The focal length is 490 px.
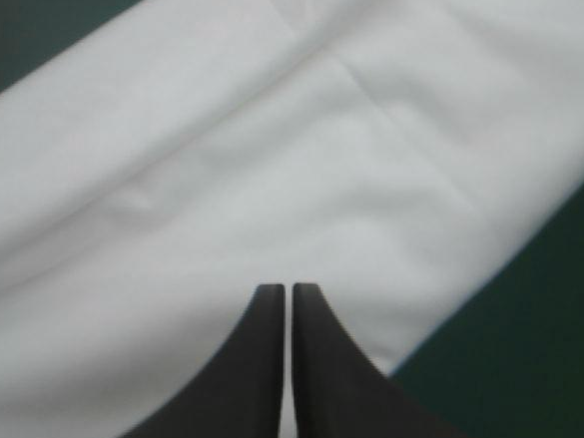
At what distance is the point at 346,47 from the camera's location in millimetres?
209

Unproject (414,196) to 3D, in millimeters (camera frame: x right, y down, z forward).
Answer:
(52, -10, 210)

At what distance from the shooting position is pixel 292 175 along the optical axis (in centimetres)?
19.9

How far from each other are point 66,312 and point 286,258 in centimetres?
8.1

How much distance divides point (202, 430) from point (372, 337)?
0.144 metres

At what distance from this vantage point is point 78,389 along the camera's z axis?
0.175m

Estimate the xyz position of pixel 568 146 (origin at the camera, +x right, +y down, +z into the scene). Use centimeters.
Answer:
(12.8, -3.4, 23.0)

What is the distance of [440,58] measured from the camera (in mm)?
218

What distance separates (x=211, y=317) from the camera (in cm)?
18.8

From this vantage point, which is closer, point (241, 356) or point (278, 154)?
point (241, 356)

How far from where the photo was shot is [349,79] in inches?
8.18

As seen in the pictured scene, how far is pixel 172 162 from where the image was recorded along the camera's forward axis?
0.189 metres

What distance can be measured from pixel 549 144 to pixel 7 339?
234mm

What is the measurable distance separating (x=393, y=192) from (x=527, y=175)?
66mm

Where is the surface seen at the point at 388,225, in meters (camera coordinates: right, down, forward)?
(0.040, 0.003, 0.207)

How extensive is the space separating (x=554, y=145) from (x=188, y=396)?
0.215m

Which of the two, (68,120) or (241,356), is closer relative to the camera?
(241,356)

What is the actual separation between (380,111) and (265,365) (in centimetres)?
15.2

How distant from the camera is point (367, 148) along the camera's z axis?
20.7 cm

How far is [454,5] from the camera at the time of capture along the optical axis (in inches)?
8.68
